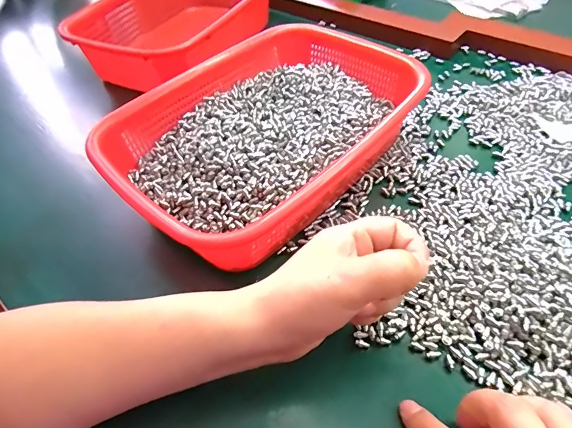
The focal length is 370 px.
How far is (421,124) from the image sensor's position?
0.405 metres

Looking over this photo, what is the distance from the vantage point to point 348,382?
0.244 m

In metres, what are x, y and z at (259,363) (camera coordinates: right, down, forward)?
(-0.015, 0.087, 0.213)

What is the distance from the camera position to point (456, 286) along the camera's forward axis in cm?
27.3

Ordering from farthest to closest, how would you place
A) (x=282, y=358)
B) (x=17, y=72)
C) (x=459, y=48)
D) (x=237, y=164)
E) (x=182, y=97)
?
(x=17, y=72) > (x=459, y=48) > (x=182, y=97) > (x=237, y=164) > (x=282, y=358)

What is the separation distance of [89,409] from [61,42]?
98.4 cm

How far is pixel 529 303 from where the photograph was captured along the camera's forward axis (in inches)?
9.92

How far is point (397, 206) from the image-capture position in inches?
13.13

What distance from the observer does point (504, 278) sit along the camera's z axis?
10.56 inches

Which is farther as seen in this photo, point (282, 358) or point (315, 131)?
point (315, 131)

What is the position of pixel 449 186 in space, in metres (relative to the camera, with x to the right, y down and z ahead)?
(0.153, -0.026, 0.344)

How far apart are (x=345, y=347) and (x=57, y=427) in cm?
18.6

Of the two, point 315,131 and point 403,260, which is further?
point 315,131

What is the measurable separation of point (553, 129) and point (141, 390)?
439 mm

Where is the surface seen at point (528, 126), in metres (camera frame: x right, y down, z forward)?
(0.253, -0.091, 0.385)

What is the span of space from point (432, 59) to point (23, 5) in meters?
0.864

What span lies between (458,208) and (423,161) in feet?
0.212

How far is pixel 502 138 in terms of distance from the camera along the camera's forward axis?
1.245ft

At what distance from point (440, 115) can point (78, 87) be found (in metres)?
1.055

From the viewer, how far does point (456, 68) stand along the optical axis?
471 mm

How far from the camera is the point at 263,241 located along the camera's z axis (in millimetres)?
278

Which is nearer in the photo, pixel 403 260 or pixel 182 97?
pixel 403 260

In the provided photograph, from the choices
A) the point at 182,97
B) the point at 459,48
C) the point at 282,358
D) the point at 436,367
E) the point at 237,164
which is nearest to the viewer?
the point at 282,358
